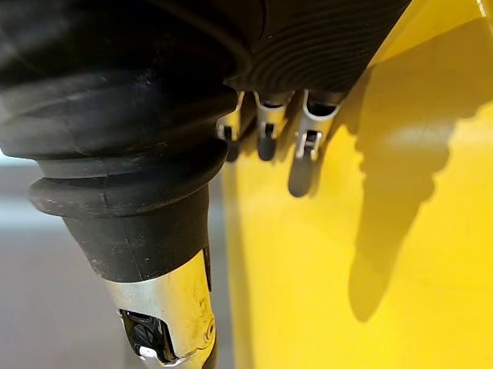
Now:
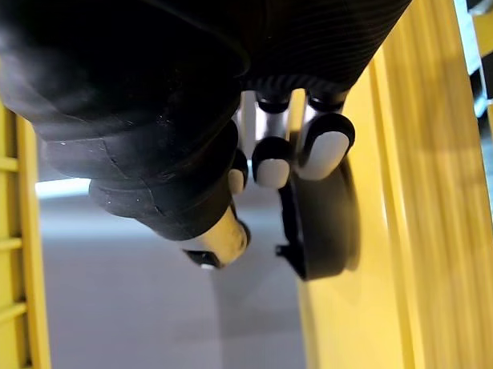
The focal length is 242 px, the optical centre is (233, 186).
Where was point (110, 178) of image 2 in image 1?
on the gripper
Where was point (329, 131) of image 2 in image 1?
moved
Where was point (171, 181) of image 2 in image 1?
on the gripper
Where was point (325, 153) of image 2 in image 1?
moved
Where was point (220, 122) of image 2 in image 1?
on the gripper
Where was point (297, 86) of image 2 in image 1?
on the gripper
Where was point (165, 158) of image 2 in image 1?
on the gripper
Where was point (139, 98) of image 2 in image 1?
on the gripper
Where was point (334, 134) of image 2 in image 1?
moved
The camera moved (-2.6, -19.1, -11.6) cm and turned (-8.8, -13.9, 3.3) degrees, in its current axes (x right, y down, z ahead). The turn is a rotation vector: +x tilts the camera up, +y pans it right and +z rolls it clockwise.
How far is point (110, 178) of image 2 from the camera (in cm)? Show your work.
In image 1: it moves with the camera, so can't triangulate
Depth ≈ 6.5 cm
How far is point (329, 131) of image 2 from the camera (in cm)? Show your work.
In image 1: it moved, so can't triangulate
Depth ≈ 10.7 cm
